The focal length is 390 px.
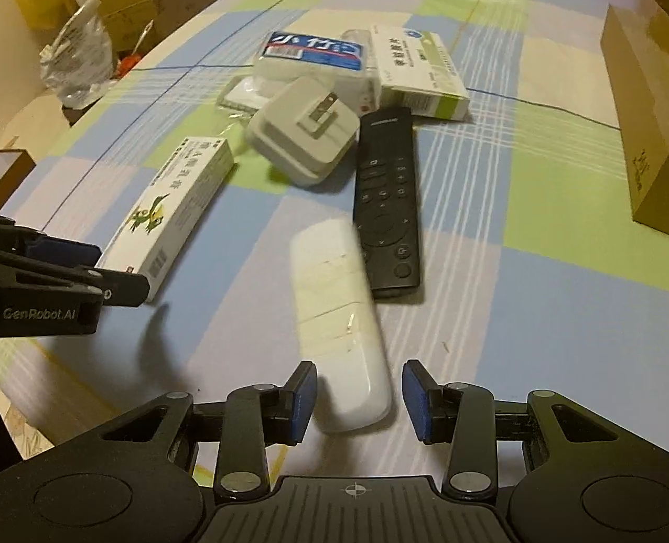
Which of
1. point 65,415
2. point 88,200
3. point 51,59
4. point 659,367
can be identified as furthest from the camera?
point 51,59

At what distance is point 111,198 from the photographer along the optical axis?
288 mm

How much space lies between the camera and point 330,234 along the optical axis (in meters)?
0.209

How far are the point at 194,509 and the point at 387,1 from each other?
22.91 inches

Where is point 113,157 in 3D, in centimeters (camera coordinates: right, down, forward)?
(-21.3, -10.9, 32.3)

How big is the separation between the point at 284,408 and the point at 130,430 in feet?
0.144

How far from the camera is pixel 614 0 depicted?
0.652 m

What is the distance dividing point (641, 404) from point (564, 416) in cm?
14.1

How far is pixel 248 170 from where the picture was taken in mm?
279

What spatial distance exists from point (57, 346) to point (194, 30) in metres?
0.483

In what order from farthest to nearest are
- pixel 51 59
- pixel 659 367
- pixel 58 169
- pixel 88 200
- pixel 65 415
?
pixel 51 59
pixel 58 169
pixel 88 200
pixel 65 415
pixel 659 367

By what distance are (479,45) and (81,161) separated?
0.439 metres

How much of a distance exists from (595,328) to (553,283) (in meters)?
0.036

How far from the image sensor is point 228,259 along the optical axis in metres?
0.237

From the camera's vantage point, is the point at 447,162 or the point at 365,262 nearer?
the point at 365,262

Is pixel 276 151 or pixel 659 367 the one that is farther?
pixel 276 151

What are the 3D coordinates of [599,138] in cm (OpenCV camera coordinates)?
(22.1, -11.4, 26.3)

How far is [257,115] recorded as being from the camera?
0.230 m

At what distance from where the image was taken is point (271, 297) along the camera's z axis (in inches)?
8.60

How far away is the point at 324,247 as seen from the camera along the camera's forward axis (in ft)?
0.672

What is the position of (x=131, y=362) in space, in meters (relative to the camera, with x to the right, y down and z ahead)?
(-0.121, 0.053, 0.206)

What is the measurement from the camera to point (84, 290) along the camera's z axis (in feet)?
0.421

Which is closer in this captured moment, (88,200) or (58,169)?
(88,200)
